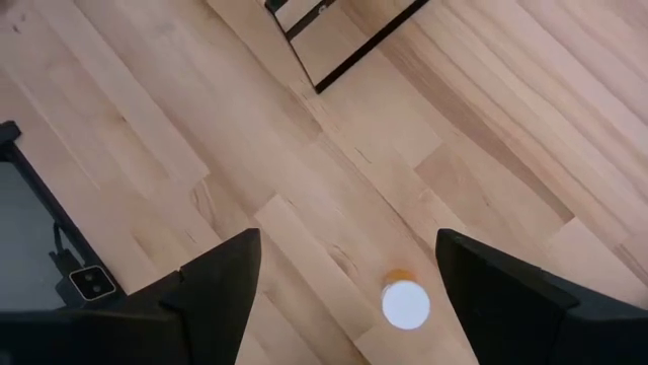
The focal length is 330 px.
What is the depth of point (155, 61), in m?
0.433
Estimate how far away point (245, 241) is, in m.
0.093
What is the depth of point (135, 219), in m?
0.431
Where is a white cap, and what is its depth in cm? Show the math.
Location: (406, 299)
Edge pixels: (406, 281), (406, 329)
Apparent size = 329 - 281 = 48 px
Real size ≈ 4.4 cm
Distance from the camera = focal length · real size / apparent size = 330 · 4.4 / 48 = 30.3 cm
